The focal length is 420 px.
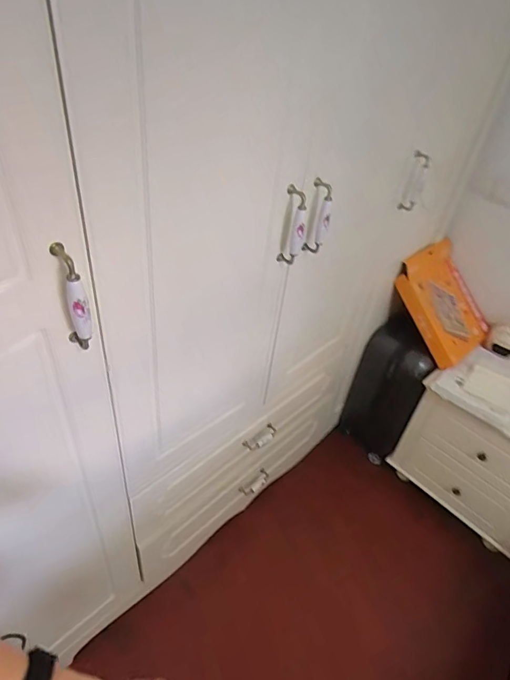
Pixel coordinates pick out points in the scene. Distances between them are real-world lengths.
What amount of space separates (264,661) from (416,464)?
2.651 ft

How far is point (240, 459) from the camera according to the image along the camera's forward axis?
121.6cm

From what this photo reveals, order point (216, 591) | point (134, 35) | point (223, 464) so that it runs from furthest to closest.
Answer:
point (216, 591) → point (223, 464) → point (134, 35)

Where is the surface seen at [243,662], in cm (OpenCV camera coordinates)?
(-3.2, 92.4, 119.7)

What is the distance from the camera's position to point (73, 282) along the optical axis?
45.3cm

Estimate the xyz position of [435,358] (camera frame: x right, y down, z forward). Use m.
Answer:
(0.568, 0.057, 1.317)

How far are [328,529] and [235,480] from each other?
526 millimetres

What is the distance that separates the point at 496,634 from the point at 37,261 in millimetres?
1614

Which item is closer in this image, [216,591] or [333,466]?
[216,591]

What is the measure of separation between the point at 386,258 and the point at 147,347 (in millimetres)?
794

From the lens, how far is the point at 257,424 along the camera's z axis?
3.839ft

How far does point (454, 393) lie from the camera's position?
1259 millimetres

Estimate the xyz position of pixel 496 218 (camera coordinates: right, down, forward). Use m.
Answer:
(0.749, -0.378, 1.299)

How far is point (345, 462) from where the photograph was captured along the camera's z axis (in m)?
1.718

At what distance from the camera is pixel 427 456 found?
1481mm

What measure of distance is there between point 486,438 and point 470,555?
487mm

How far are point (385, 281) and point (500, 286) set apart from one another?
0.448 meters

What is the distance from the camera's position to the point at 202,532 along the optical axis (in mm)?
1274

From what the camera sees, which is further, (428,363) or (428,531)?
(428,531)

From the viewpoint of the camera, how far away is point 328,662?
4.013 ft

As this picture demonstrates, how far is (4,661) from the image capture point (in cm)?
31.7

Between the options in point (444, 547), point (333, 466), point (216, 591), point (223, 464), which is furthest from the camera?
point (333, 466)

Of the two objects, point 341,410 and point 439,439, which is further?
point 341,410
